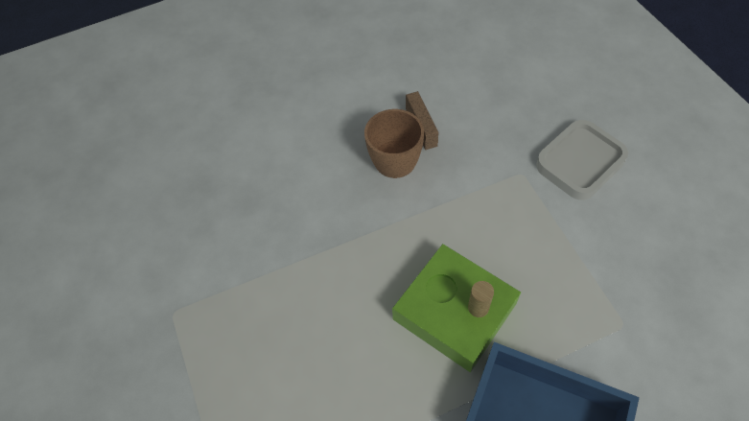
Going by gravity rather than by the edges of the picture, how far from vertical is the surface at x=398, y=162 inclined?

roughly 5°

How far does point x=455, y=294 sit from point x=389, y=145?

roughly 212 millimeters

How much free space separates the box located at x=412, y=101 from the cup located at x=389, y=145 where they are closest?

roughly 8 millimeters

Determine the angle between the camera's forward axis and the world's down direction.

roughly 32°

